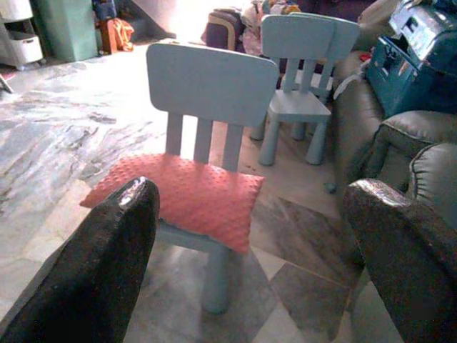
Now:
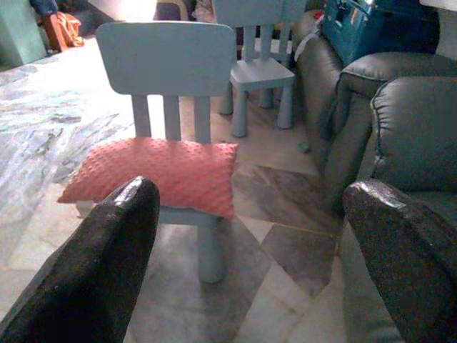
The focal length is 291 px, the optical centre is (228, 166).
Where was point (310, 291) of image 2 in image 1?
[314, 342]
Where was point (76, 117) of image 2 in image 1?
[112, 119]
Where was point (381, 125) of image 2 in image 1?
[419, 191]
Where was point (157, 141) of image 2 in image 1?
[184, 162]
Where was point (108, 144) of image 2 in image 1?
[137, 156]
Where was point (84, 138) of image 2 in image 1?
[116, 140]
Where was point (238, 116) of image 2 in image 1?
[268, 145]
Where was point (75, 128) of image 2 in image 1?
[109, 129]
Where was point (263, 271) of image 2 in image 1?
[267, 310]
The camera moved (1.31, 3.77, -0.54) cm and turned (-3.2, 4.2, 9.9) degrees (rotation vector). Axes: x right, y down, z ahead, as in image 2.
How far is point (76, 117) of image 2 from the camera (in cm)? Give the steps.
Match in image 1: (112, 119)
Lens distortion: small
Without the rotation = (112, 119) rotated by (3.2, -4.2, -9.9) degrees = (77, 124)
Disparity in y = 124 - 117 = 7 px, too small to triangulate
Depth ≈ 168.4 cm
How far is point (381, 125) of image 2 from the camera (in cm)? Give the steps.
Match in image 1: (419, 191)
Lens distortion: small
Without the rotation = (419, 191) rotated by (3.2, -4.2, -9.9) degrees = (390, 144)
Disparity in y = 144 - 125 = 19 px
Pixels from centre = 144 - 166 = -22 px
Depth = (focal length * move down - pixels from centre * move ahead) / disparity = (291 * 3.77 - (-22) * (-0.54)) / 19 = (1097.07 - 11.88) / 19 = 1085.19 / 19 = 57.1 cm
